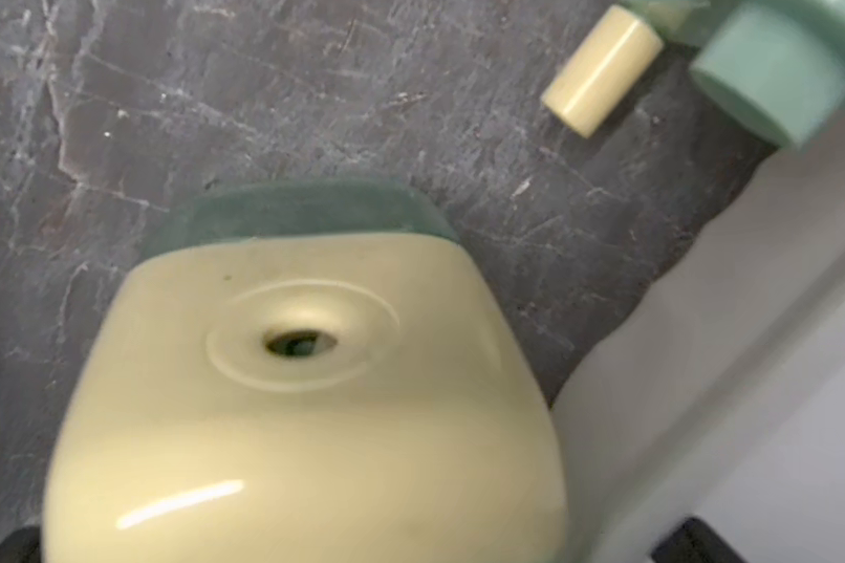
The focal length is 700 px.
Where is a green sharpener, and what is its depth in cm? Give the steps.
Pixel: (296, 433)
Endpoints: (43, 505), (566, 505)
Apparent size = 566 - 43 = 523 px
Real size ~ 5.6 cm
Depth = focal length * real size / apparent size = 700 * 5.6 / 523 = 7.5 cm
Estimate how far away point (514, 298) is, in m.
0.151
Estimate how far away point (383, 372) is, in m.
0.080
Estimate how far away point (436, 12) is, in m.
0.133
